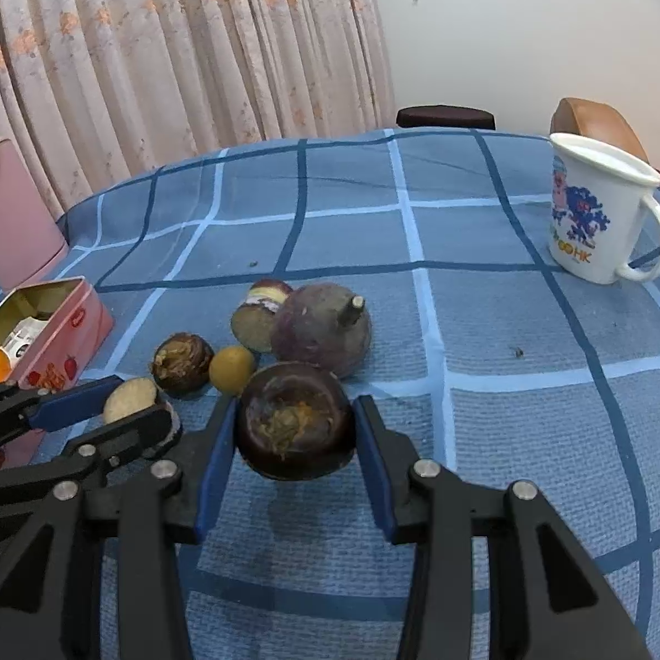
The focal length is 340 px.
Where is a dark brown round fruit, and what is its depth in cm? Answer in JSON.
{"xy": [295, 421], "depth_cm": 10.5}
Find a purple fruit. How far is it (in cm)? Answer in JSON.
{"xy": [323, 324], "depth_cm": 14.8}
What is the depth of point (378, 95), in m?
1.89
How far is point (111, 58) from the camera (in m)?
0.78
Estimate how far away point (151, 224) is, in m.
0.39
